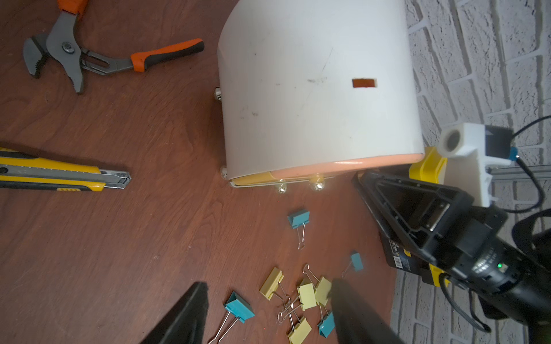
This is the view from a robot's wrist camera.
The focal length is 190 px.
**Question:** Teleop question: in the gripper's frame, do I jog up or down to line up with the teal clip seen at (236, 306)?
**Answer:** down

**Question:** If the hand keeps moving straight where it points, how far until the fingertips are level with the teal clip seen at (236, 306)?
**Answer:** ~5.3 in

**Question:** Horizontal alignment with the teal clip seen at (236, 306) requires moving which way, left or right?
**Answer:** left

